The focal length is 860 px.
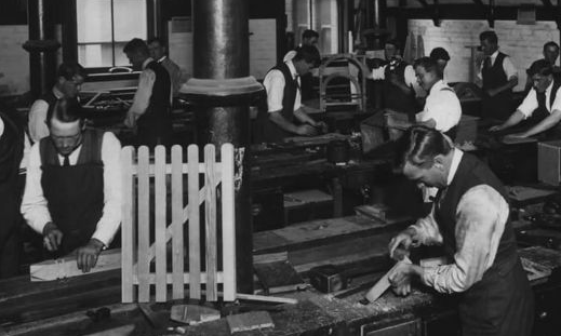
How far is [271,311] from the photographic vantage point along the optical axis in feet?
12.4

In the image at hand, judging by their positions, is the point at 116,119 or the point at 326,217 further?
the point at 116,119

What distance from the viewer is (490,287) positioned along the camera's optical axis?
3710 millimetres

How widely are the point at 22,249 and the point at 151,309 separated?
216 centimetres

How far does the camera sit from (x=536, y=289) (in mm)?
4257

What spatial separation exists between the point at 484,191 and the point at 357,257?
1123 mm

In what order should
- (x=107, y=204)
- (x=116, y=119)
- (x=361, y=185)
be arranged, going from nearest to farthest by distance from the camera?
(x=107, y=204) → (x=361, y=185) → (x=116, y=119)

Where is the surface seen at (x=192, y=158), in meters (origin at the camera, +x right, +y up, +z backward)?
(-0.37, 0.04, -3.71)

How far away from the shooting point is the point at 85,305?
13.0ft

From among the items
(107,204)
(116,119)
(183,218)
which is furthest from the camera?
(116,119)

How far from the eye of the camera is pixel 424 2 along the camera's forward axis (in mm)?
13059

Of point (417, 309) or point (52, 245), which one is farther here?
point (52, 245)

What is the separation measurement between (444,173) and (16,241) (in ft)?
9.26

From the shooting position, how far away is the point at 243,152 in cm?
385

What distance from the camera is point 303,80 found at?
13.2 meters

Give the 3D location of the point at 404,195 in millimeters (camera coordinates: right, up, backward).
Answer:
(965, -210, -6666)

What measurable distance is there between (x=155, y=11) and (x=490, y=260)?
9578 mm

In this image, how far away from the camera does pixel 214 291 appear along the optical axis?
3.79 meters

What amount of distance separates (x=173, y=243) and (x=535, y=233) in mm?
2184

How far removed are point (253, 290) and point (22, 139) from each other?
188 cm

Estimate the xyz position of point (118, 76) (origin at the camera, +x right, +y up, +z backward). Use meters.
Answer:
(-2.30, 1.31, -12.38)

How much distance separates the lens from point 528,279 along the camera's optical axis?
4.00 metres
